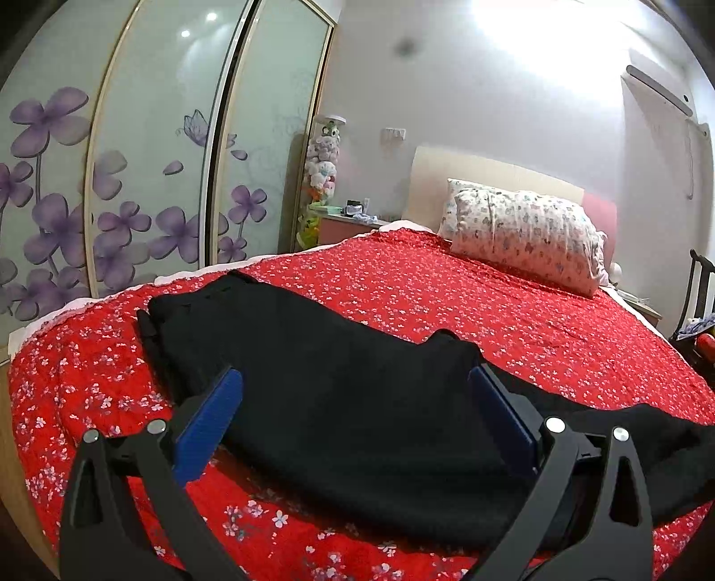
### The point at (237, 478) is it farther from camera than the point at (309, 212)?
no

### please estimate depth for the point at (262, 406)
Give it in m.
0.185 m

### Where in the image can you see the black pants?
(340, 402)

